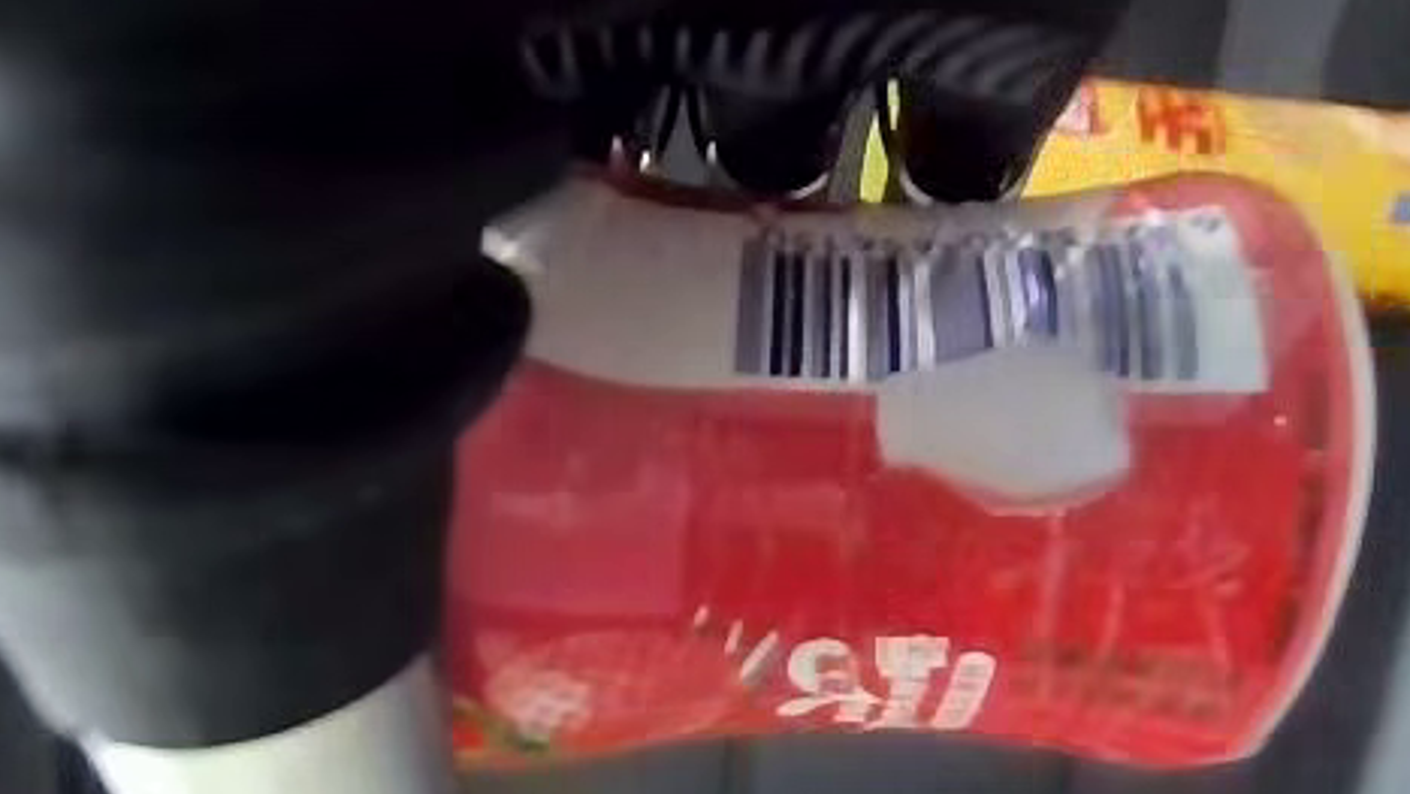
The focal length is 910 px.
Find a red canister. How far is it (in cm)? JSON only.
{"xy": [946, 526], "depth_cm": 8.0}
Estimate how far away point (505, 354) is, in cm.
6.5
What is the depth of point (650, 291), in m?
0.083
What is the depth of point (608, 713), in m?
0.084
